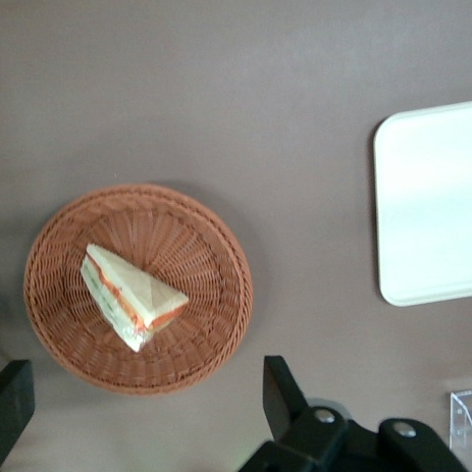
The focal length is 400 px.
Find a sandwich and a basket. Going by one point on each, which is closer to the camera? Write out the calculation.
Sandwich: at (130, 300), depth ≈ 45.2 cm
Basket: at (207, 334), depth ≈ 55.5 cm
Depths: 45.2 < 55.5
Answer: sandwich
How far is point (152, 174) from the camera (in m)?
0.518
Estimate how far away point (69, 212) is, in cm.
47.5
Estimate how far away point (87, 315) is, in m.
0.557
